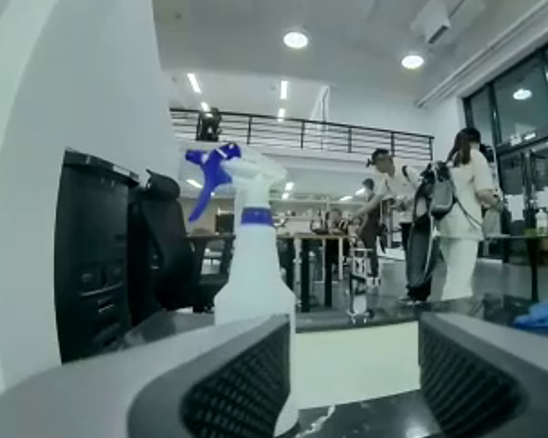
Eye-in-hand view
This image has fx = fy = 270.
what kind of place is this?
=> it's a bright indoor workspace with tables, a railing up above and ceiling lights.
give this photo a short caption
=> spray bottle in front of a gripper
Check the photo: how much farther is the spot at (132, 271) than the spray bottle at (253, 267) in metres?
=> 1.21
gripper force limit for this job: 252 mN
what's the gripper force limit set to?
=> 252 mN
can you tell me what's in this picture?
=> a white spray bottle with a blue trigger stands near two gripper fingers, with a few people and tables in the background of a big indoor room.
